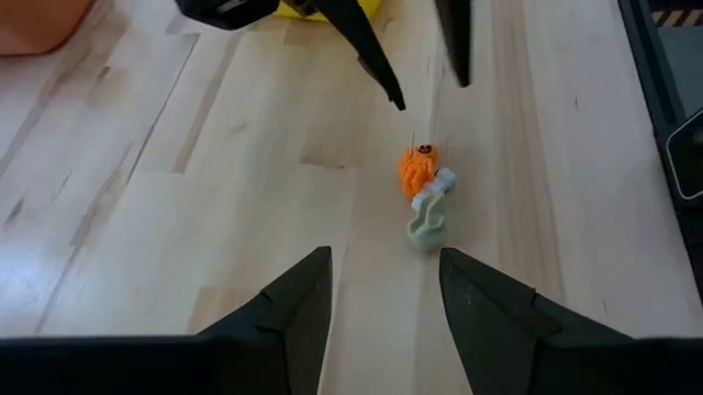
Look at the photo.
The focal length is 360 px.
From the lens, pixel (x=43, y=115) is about 0.314 meters away.
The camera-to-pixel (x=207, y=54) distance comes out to 0.322 meters.
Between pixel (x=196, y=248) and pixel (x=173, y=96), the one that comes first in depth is pixel (x=196, y=248).
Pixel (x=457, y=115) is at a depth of 0.252 meters.
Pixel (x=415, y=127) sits 0.253 meters from the camera.
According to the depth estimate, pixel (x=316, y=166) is 0.249 meters from the camera.
